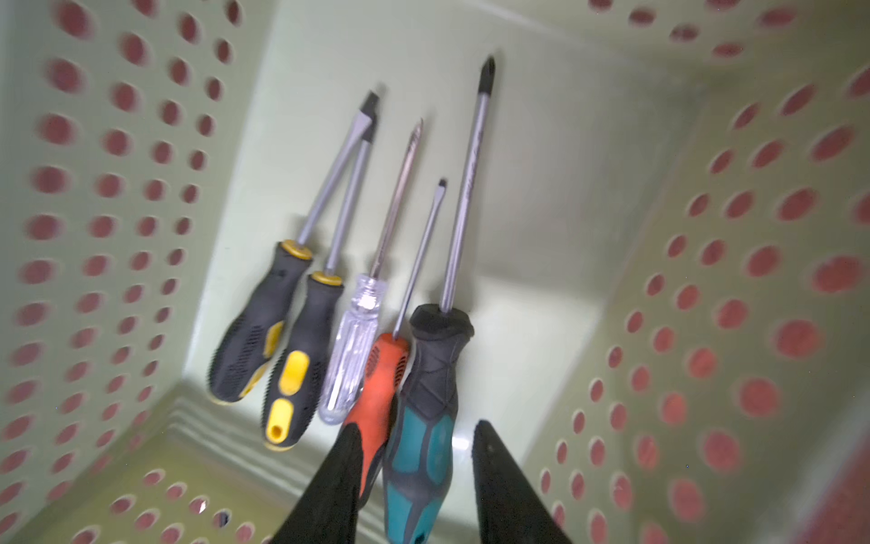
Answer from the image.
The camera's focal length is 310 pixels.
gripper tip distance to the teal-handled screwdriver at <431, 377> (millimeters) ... 40
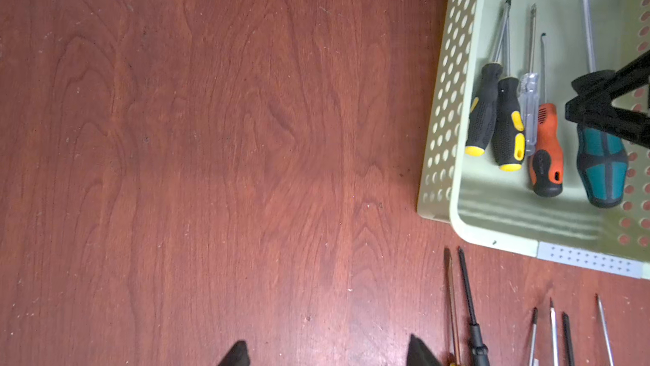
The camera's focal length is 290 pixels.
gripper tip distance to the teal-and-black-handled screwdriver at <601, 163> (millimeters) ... 299
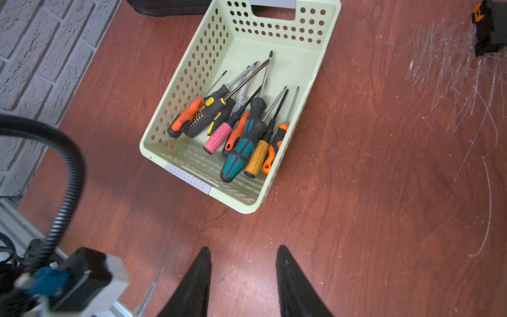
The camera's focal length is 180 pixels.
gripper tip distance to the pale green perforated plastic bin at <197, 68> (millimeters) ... 330
